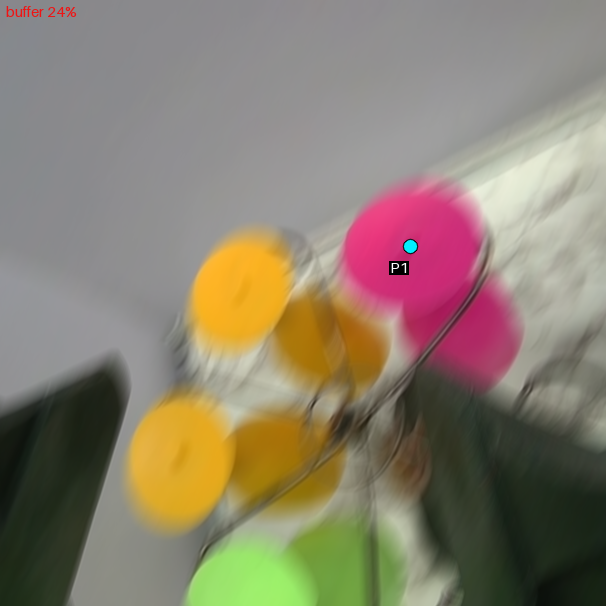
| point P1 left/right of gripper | right |
